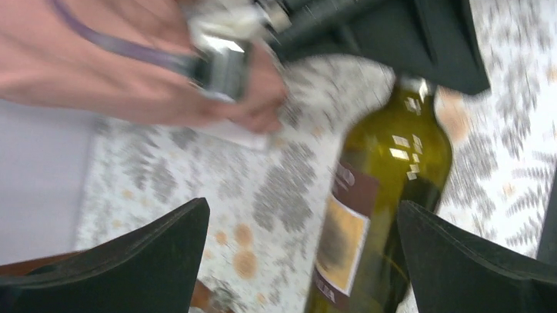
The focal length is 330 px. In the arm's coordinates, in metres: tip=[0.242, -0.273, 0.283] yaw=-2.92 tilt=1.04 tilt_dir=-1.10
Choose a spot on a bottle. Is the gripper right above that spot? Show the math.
Bottle: at (392, 170)
Spot straight below the gripper: (347, 205)
Gap right in the image: about 0.031 m
Gap up in the image: about 0.021 m
Image right, in the arm's axes = (cos(yaw), sin(yaw)) = (cos(-2.92), sin(-2.92)) = (-0.976, -0.220)
Image up, in the arm's axes = (-sin(yaw), cos(yaw)) = (0.220, -0.976)
Move = gap right * image right + gap up * image up = 0.031 * (-0.976, -0.220) + 0.021 * (0.220, -0.976) = (-0.026, -0.027) m
Goal = tip + move = (0.242, -0.273) + (-0.026, -0.027) = (0.216, -0.300) m
Length of the move = sqrt((-0.026)^2 + (-0.027)^2) = 0.037 m
Lined up (within 0.02 m)? 0.037 >= 0.02, so no
